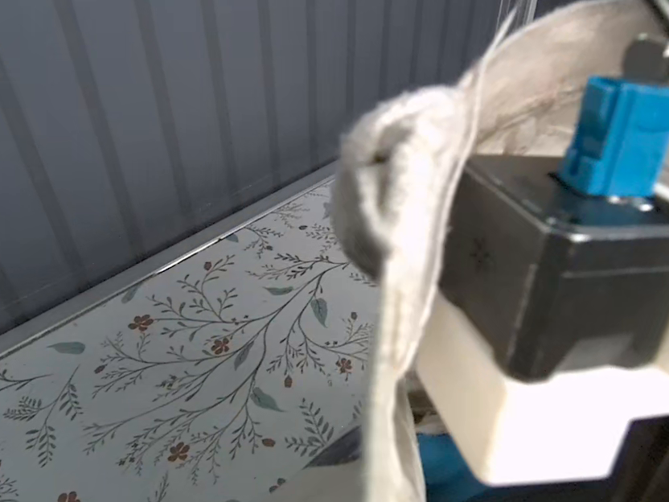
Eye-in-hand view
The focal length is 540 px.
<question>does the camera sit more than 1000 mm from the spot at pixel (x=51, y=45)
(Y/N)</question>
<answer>N.</answer>
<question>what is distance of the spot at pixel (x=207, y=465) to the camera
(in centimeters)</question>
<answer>About 40.4 cm.</answer>
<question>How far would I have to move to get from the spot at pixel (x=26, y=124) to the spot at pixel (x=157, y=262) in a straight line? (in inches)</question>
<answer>About 6.5 in.</answer>
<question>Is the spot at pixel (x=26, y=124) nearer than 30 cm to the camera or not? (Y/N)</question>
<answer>N.</answer>
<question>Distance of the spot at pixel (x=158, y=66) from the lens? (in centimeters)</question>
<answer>About 46.5 cm.</answer>
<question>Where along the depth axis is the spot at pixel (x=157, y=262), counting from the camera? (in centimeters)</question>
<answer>About 54.1 cm.</answer>
